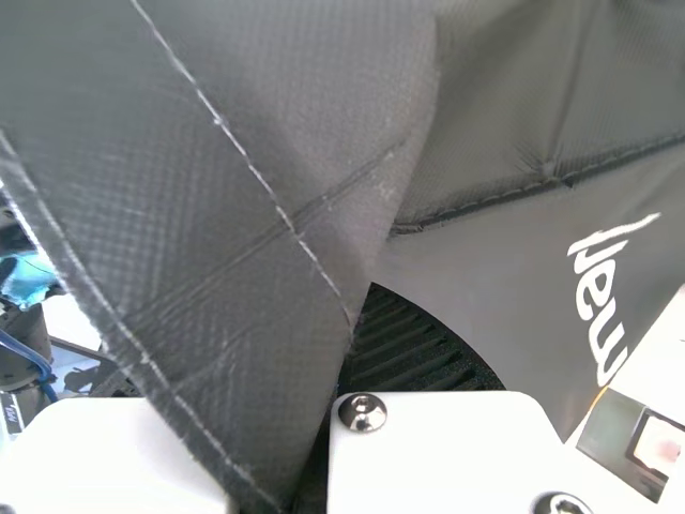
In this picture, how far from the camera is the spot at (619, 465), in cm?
32.6 cm.
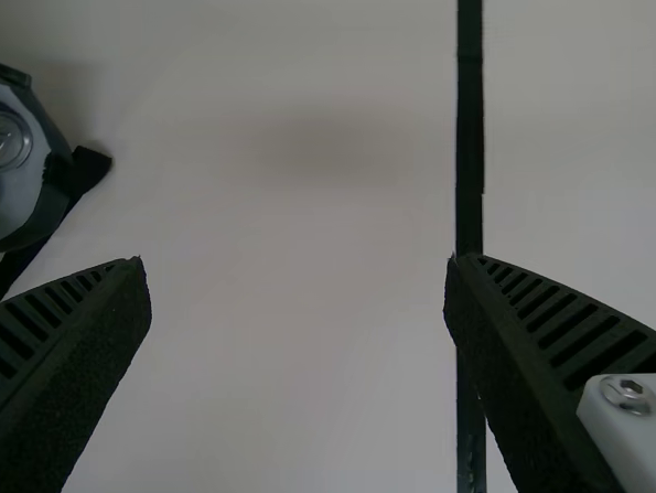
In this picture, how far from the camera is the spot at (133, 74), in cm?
36.7 cm.
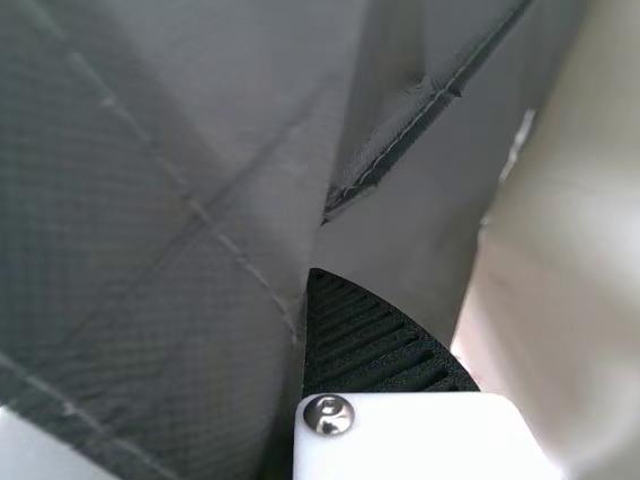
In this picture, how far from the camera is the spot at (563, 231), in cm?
24.7 cm.
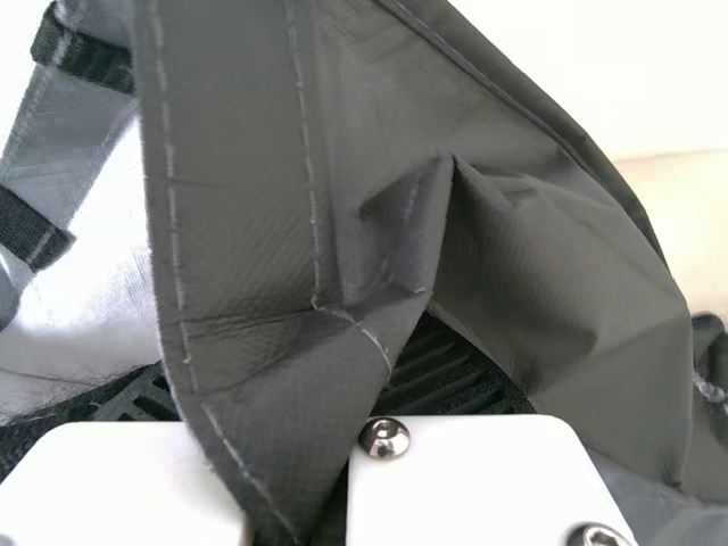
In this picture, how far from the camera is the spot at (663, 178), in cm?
37.0 cm.
